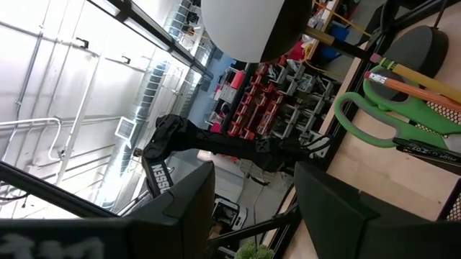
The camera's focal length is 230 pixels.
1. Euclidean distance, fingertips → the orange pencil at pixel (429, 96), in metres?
0.172 m
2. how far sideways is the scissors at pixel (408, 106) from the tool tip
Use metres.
right by 0.143 m
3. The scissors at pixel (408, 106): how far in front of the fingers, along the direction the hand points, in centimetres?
10.0 cm
